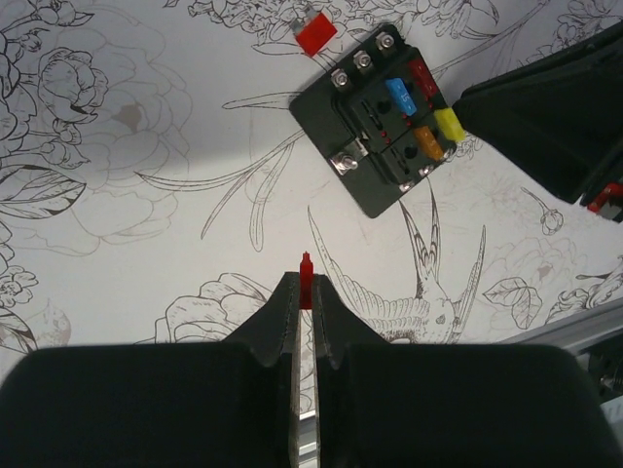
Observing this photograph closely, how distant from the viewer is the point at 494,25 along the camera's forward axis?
217 mm

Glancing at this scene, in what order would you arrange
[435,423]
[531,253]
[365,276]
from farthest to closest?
1. [531,253]
2. [365,276]
3. [435,423]

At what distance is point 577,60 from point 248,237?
18.0 cm

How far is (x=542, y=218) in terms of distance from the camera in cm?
28.0

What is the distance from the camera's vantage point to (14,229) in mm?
189

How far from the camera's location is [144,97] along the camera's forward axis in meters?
0.184

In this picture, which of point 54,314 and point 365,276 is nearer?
point 54,314

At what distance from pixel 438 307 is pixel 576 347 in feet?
0.541

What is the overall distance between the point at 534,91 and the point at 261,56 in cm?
13.2

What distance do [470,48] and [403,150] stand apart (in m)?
0.075

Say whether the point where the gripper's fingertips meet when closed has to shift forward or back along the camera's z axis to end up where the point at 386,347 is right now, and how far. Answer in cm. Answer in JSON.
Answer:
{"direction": "back", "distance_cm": 11.7}

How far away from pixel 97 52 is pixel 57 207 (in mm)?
78

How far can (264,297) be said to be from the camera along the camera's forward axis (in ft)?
0.789

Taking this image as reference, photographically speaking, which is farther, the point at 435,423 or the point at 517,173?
the point at 517,173

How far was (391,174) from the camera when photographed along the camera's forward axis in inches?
8.50

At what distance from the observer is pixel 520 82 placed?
0.597 ft

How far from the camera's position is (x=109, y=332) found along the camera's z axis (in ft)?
0.726

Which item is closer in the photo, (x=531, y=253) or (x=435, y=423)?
(x=435, y=423)

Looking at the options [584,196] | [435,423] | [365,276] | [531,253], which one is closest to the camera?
[435,423]

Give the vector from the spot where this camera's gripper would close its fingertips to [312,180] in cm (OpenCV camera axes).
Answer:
(0.7, -5.0, 7.2)

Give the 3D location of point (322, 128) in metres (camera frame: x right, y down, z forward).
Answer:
(0.006, -0.059, 0.208)

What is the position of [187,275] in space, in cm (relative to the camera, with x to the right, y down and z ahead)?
(-7.3, 2.3, 22.1)

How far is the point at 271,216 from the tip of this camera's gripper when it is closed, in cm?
8.0

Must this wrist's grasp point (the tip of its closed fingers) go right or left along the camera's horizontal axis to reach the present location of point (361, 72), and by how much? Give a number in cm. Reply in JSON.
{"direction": "right", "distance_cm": 3.2}

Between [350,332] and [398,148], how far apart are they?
14.5 centimetres

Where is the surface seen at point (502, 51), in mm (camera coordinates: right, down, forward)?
(114, -109, 225)

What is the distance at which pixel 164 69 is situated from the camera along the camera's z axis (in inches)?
7.14
